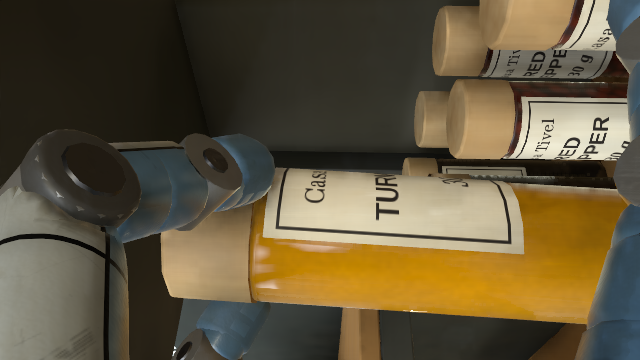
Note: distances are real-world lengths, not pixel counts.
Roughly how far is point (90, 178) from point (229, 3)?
282mm

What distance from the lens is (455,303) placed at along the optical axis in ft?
0.38

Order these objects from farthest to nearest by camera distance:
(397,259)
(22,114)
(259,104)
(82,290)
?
(259,104) → (22,114) → (397,259) → (82,290)

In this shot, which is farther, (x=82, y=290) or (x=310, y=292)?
(x=310, y=292)

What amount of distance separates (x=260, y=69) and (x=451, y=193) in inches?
10.72

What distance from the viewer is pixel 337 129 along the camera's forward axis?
1.359 ft

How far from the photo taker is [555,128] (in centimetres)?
20.5

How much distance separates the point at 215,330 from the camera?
0.13m

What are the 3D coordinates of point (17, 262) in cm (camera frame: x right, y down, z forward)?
(-3.2, 0.9, 5.4)

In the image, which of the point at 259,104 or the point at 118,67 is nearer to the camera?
the point at 118,67

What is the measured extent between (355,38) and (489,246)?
0.26 metres

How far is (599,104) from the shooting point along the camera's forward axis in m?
0.20

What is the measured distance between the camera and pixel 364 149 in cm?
43.4

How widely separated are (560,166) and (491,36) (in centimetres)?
20.7

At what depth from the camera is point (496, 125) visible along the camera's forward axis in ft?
0.67

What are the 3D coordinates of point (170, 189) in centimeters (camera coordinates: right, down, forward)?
(-2.4, 0.2, 7.9)

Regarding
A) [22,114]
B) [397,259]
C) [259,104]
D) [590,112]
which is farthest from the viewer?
[259,104]

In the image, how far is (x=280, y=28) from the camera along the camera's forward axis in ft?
1.10

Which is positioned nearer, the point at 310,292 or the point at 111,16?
the point at 310,292

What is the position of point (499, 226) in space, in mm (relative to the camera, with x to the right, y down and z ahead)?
(39, 10, 111)

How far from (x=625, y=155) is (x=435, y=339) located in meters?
0.80

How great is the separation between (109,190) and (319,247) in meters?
0.05

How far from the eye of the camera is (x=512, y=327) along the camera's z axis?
756mm
